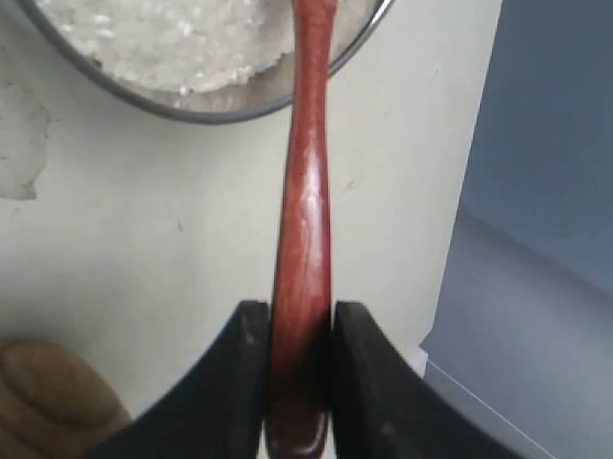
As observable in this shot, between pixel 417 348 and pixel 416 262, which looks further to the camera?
pixel 417 348

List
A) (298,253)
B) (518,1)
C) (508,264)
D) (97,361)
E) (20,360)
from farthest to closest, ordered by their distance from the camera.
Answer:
(508,264) → (518,1) → (97,361) → (20,360) → (298,253)

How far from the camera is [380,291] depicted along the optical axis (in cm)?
50.7

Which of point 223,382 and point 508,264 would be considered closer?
point 223,382

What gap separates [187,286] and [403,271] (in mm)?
300

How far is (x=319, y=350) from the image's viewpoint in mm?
108

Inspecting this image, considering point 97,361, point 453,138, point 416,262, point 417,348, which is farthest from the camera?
point 417,348

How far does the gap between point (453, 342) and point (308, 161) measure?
131.5 cm

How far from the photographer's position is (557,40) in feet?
2.116

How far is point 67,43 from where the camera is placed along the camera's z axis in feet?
0.318

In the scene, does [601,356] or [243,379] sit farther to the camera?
[601,356]

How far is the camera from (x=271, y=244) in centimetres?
31.6

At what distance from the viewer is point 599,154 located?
2.350 feet

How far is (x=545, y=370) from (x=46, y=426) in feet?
3.847

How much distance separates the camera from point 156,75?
0.396 feet

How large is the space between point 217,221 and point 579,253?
2.521ft

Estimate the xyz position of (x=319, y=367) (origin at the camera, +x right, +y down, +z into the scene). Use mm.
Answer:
(3, 27, 108)

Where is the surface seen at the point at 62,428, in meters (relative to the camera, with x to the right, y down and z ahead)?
(-0.072, 0.058, 0.164)

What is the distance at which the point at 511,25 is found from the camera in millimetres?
673

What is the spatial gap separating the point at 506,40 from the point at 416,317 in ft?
1.225

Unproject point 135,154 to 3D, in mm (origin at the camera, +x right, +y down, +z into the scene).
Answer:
(-65, -29, 206)

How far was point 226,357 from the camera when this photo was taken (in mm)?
92

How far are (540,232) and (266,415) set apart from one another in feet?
2.885
